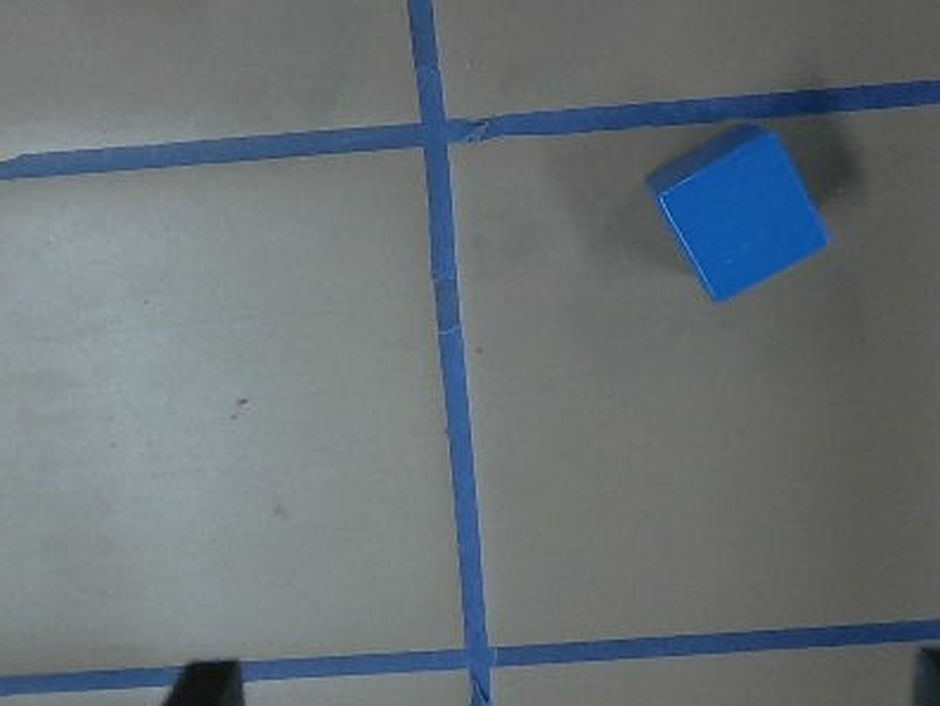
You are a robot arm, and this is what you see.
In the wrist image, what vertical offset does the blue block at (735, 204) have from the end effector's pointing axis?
5.8 centimeters up
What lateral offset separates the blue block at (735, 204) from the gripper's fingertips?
7.9 centimeters right
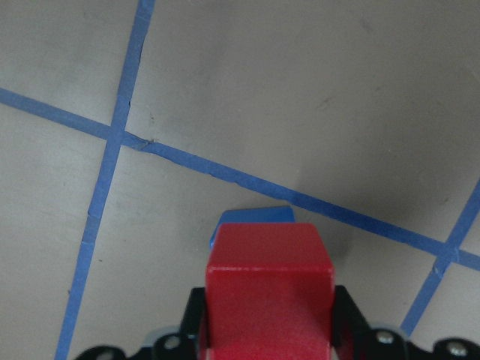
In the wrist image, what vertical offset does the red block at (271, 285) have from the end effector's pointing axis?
1.8 centimeters up
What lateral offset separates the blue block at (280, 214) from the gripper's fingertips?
1.3 centimeters right
